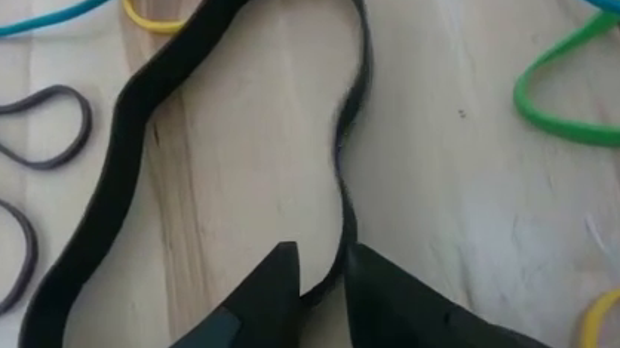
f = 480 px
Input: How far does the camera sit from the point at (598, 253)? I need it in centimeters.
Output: 11.2 cm
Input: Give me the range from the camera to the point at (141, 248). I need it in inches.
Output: 5.2 in
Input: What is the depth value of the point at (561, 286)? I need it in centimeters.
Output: 11.1 cm
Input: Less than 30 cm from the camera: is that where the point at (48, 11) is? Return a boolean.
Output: True
